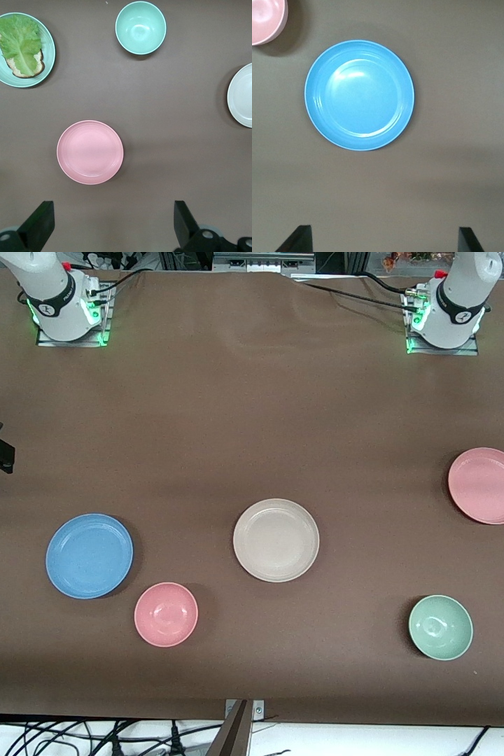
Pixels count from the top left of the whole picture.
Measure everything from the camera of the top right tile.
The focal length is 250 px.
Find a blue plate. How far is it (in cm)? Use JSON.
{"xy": [358, 94], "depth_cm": 47.1}
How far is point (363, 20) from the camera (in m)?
0.452
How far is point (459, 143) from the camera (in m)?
0.497
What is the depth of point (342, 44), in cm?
43.9
